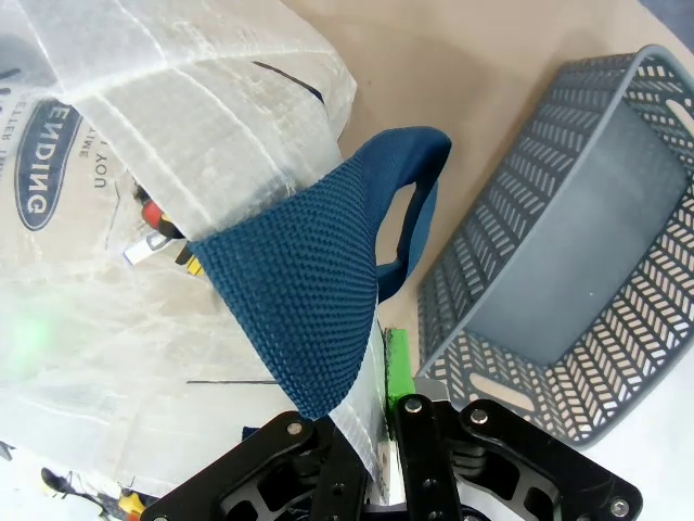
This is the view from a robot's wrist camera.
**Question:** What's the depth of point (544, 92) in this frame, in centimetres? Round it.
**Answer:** 29 centimetres

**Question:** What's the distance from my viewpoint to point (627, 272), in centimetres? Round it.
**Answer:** 34 centimetres

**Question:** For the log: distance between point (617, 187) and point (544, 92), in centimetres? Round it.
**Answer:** 12 centimetres

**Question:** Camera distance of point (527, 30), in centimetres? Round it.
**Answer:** 27 centimetres

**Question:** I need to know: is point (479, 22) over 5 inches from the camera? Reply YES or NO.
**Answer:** YES

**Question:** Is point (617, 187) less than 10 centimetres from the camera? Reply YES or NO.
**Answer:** NO

